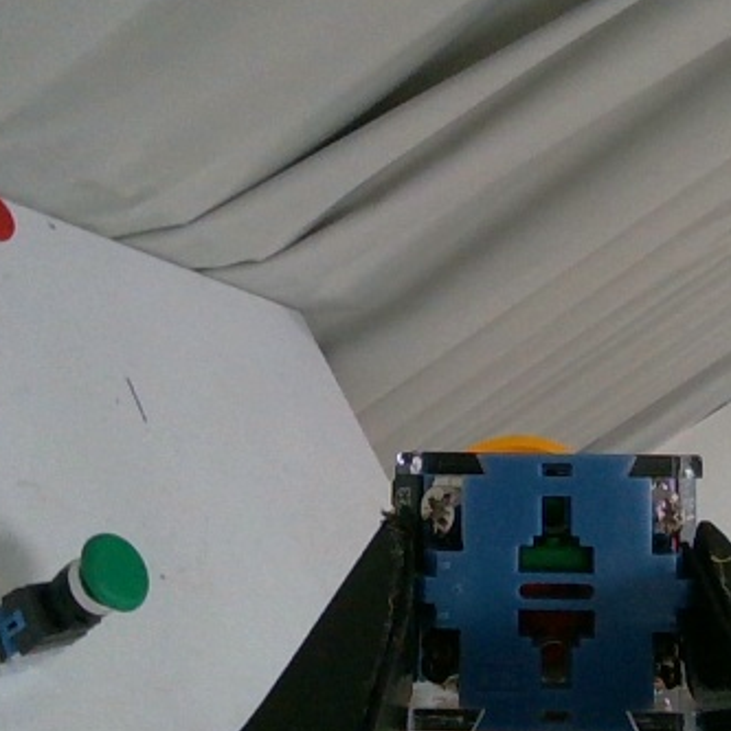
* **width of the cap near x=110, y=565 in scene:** 0.036 m
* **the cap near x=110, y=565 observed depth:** 0.385 m
